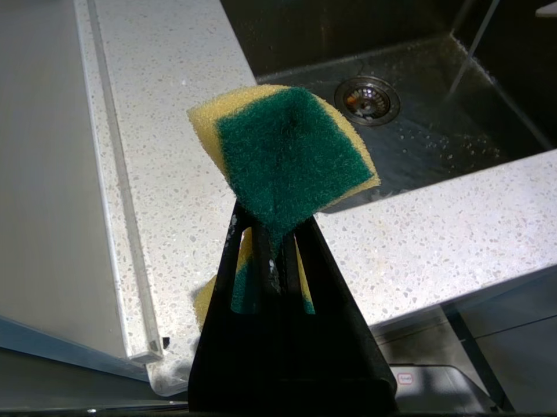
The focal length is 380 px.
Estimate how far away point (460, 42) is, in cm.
74.7
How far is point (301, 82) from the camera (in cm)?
70.7
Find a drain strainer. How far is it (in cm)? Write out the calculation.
Position in the image: (365, 97)
Endpoints: (335, 101), (399, 101)
Size in pixels = 399 - 335 = 64 px
Actual size ≈ 12.0 cm
Distance = focal length * actual size / size in pixels = 380 * 12.0 / 64 = 71.2 cm
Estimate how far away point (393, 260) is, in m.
0.274
